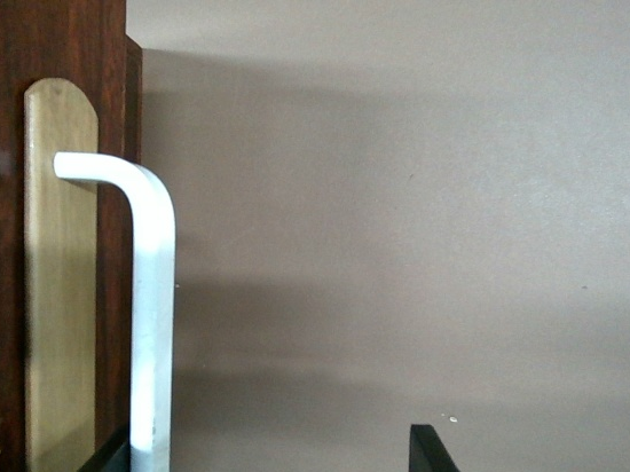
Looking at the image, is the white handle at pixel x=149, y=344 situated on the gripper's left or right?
In the photo, the white handle at pixel x=149, y=344 is found to the left of the gripper.
